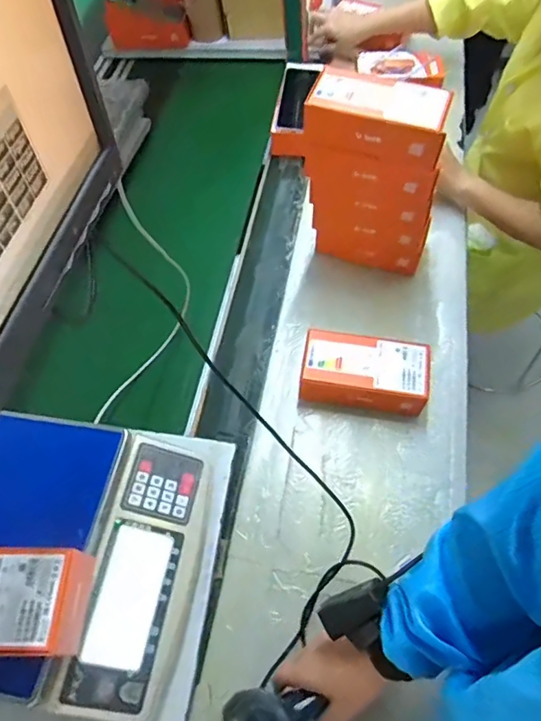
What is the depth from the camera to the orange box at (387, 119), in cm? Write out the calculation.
Edge pixels: (304, 108), (445, 134)
True size across the view ≈ 19.4 cm
Apparent size = √((445 − 304)² + (134 − 108)²) = 143 px
Focal length ≈ 500 px
Distance = focal length × true size / apparent size = 500 × 19.4 / 143 = 67.8 cm
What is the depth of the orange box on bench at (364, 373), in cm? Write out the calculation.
Edge pixels: (301, 365), (430, 384)
True size across the view ≈ 19.3 cm
Apparent size = √((430 − 301)² + (384 − 365)²) = 130 px
Distance = focal length × true size / apparent size = 500 × 19.3 / 130 = 74.2 cm
